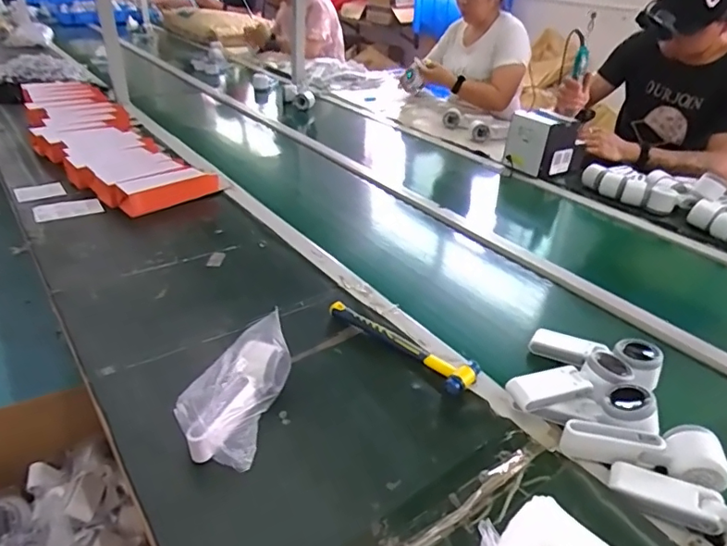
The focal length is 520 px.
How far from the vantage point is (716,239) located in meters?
1.09

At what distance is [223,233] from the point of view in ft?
3.37

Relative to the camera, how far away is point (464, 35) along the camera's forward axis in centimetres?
193.6

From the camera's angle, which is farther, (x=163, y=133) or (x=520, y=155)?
(x=163, y=133)

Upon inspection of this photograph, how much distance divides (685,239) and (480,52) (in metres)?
1.11

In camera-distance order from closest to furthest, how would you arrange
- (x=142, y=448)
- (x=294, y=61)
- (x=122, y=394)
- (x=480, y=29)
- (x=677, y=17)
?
(x=142, y=448) → (x=122, y=394) → (x=677, y=17) → (x=480, y=29) → (x=294, y=61)

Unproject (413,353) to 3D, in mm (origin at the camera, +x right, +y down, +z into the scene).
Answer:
(70, 113, 729)

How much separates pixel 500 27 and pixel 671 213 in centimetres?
101.6

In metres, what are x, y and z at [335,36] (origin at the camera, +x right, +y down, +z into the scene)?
(-0.145, -1.217, 2.688)

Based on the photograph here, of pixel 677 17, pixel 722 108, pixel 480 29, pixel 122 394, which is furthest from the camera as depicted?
pixel 480 29

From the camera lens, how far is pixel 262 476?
581 millimetres

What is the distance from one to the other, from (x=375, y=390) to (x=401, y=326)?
0.16 metres

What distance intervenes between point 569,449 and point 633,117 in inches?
54.12

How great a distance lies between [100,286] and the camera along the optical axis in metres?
0.86

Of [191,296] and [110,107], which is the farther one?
[110,107]

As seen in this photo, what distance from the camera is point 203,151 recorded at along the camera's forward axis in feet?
5.04

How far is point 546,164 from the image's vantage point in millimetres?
1348

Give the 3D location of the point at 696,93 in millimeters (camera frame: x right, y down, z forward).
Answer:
(973, -522, 1524)

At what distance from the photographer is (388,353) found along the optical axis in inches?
29.08

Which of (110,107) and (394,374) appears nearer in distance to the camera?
(394,374)

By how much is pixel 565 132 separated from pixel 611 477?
97.7cm

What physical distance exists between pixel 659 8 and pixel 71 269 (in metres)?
1.44

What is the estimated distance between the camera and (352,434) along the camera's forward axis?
63.0cm
